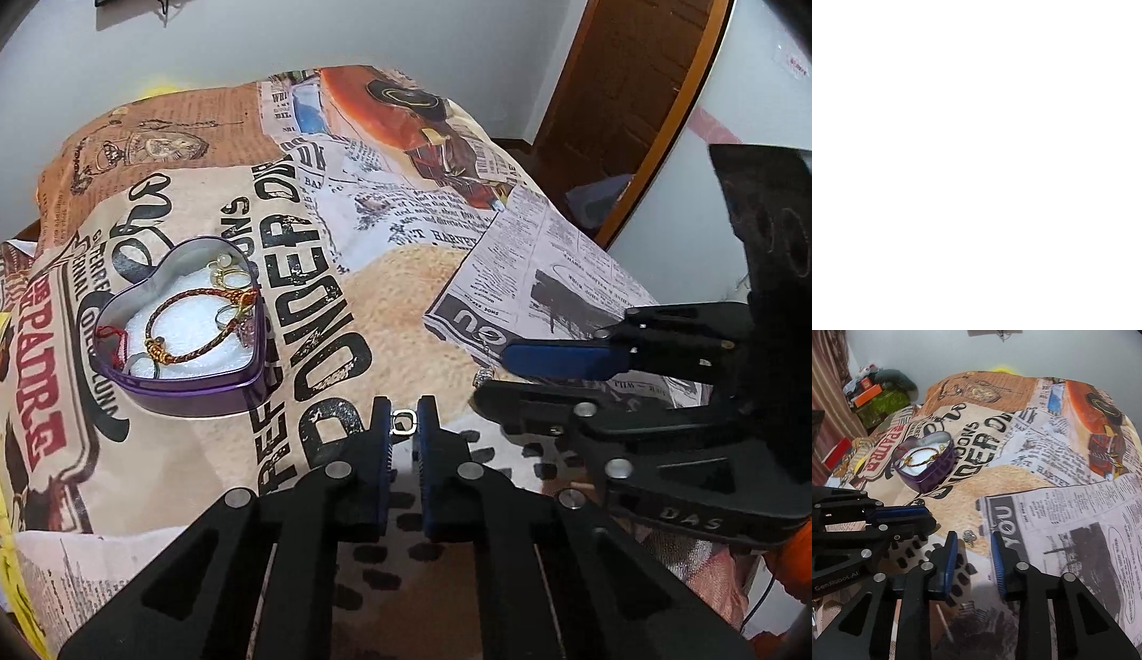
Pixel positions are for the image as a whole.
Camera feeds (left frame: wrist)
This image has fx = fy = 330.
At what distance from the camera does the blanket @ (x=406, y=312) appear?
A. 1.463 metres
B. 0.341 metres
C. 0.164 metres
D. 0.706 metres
C. 0.164 metres
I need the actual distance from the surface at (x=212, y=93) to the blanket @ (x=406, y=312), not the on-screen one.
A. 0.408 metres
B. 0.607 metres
B. 0.607 metres
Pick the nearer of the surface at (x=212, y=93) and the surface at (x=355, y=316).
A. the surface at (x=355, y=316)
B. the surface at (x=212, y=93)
A. the surface at (x=355, y=316)
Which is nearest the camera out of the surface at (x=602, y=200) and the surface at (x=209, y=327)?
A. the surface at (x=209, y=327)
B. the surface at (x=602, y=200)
A. the surface at (x=209, y=327)
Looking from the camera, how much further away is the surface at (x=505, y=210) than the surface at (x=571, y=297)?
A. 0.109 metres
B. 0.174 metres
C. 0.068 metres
C. 0.068 metres
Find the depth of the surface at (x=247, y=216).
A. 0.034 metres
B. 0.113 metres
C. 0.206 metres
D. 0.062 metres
C. 0.206 metres
